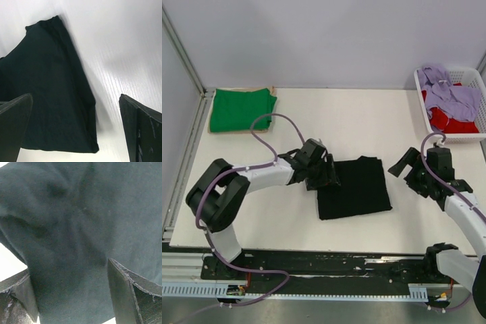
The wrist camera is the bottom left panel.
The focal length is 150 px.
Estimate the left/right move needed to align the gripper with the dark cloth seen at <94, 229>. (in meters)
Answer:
right: 0.017 m
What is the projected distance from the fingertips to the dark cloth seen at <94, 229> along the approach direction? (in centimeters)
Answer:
1.5 cm
